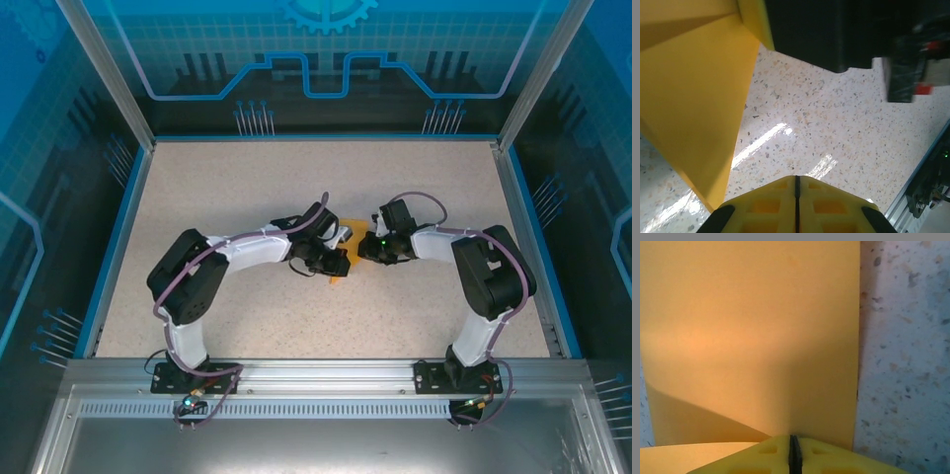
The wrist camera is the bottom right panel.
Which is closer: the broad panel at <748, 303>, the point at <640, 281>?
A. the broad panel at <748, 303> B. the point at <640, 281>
A

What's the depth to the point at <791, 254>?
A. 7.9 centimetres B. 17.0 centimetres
A

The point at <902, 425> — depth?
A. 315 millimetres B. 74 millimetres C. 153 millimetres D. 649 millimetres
B

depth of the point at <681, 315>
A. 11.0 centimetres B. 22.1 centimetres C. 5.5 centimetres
A

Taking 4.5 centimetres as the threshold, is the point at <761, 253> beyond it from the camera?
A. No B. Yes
B

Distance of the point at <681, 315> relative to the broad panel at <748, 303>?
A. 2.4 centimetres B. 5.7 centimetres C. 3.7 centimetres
C

